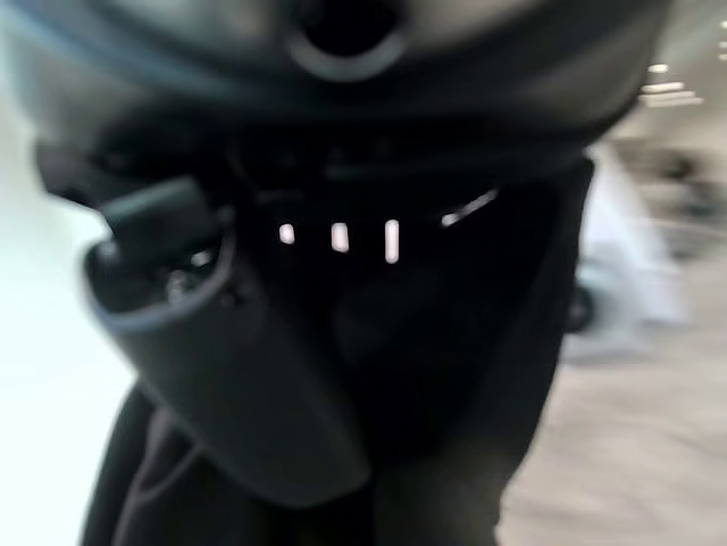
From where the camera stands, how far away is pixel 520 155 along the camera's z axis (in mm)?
59

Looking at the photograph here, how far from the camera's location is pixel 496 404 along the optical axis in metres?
0.07

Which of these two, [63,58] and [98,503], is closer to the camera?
[63,58]

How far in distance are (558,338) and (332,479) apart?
2.15 inches

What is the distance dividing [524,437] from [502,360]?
0.02 meters

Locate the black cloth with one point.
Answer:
[454,342]

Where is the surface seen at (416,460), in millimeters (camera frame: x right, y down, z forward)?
(11, 35, 70)

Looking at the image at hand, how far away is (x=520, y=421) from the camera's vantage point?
2.95 inches

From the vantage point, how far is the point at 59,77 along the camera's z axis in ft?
0.14

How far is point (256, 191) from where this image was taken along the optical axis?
0.06 m

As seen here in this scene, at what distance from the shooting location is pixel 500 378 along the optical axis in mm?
71

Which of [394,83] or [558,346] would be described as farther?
[558,346]

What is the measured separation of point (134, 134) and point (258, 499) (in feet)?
0.22

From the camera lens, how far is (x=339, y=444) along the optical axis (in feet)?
0.21

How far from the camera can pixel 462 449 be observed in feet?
0.23

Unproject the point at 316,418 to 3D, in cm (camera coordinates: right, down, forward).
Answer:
(-0.8, 2.3, 6.0)

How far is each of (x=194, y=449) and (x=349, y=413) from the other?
3.1 centimetres
